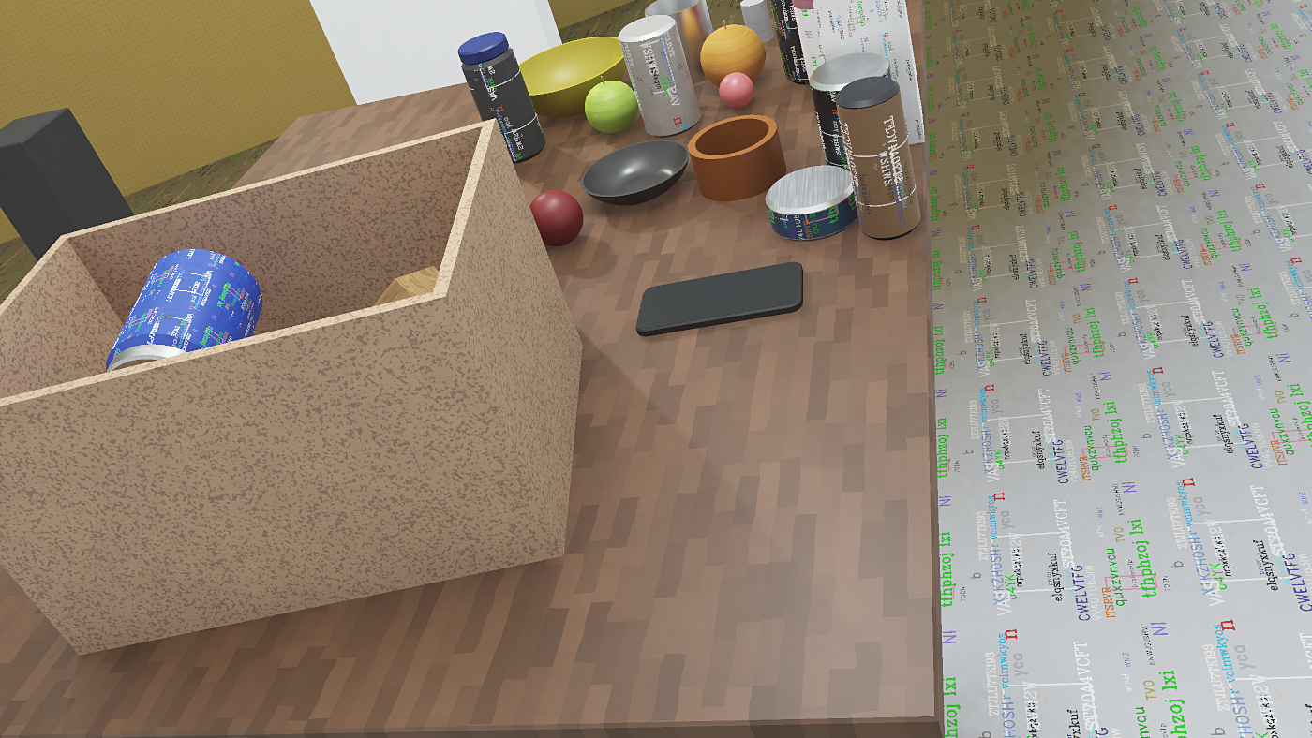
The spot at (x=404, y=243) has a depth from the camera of 93.3 cm.
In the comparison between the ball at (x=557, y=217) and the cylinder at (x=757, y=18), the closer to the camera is the ball.
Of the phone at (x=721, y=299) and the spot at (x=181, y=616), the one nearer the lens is the spot at (x=181, y=616).
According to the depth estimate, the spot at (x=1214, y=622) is 153.9 cm from the camera.
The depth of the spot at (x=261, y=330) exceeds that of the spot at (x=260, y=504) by 21.9 cm.
